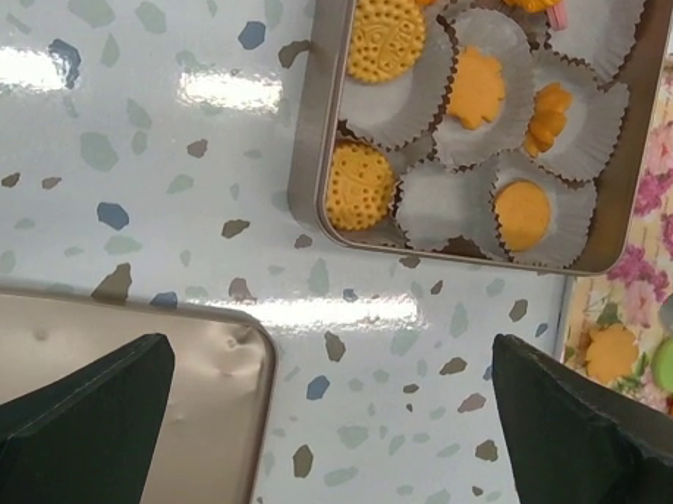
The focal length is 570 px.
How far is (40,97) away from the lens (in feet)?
0.875

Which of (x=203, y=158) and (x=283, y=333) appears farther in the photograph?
(x=283, y=333)

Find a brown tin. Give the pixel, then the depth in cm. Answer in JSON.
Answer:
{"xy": [324, 87], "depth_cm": 26.6}

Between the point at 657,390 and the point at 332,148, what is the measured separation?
324 millimetres

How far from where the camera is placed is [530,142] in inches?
12.56

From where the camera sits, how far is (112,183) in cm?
28.2

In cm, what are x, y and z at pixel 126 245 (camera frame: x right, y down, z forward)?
(-10.4, -0.3, 28.8)

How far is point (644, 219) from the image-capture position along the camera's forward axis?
0.384 metres

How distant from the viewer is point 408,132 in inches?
11.80

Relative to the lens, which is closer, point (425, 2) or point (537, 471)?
point (537, 471)

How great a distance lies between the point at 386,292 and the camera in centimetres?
33.6

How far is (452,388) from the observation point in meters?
0.361

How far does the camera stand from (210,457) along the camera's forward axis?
0.316 m

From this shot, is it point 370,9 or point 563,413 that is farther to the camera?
point 370,9

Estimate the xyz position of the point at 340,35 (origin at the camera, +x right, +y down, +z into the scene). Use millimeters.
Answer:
(2, -96, 253)

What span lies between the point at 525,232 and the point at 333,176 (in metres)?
0.128

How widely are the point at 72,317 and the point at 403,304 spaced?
0.179 meters

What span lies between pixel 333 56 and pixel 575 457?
0.698ft
